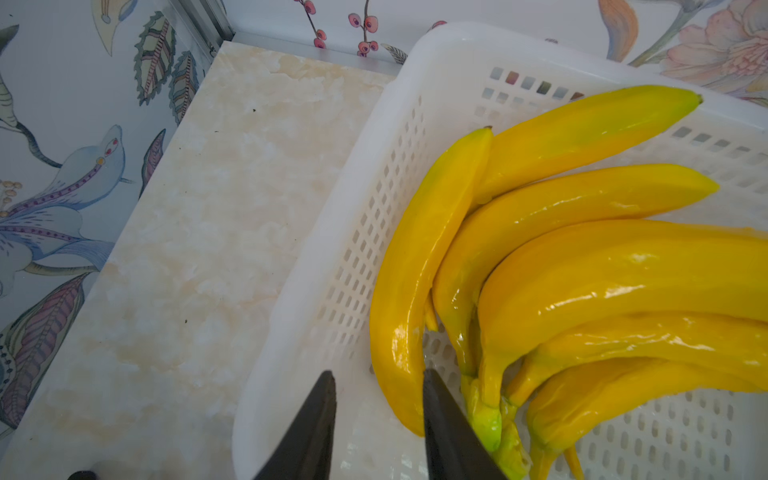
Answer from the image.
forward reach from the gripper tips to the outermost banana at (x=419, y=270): 7 centimeters
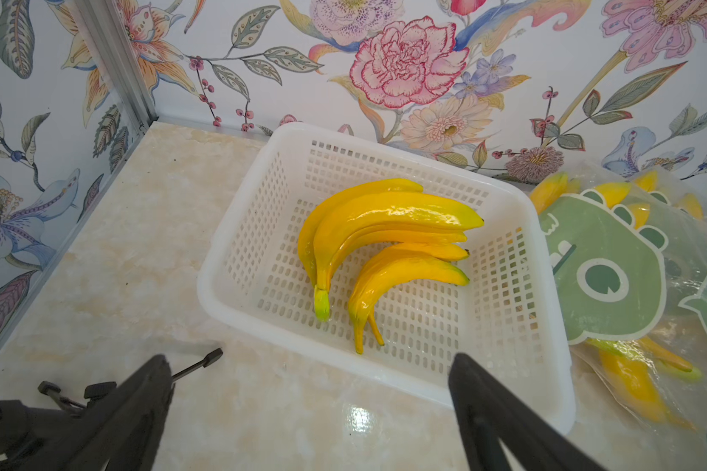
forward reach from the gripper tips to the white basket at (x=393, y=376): 9 centimeters
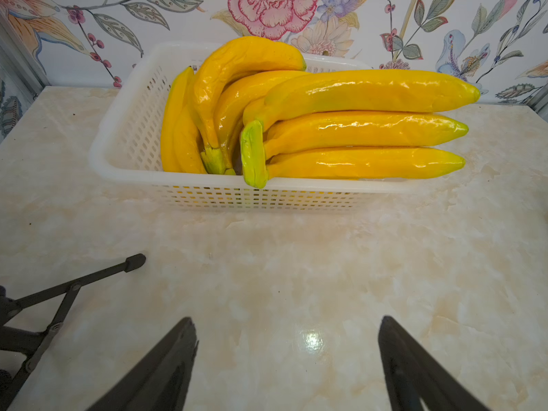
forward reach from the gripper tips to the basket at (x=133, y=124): 21 centimeters
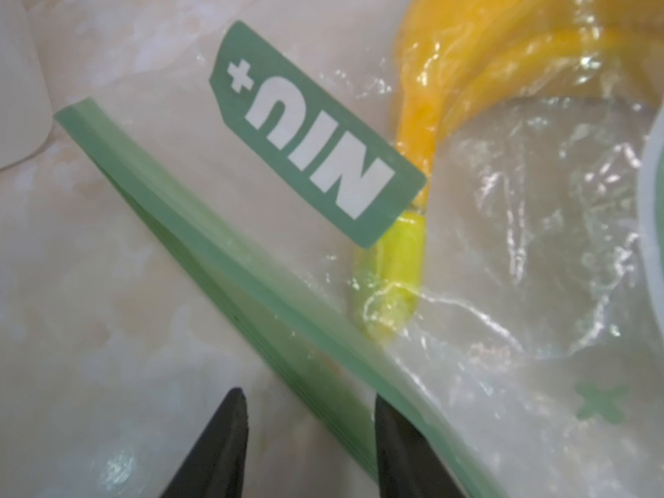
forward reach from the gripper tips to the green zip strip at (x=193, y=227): 5 centimeters
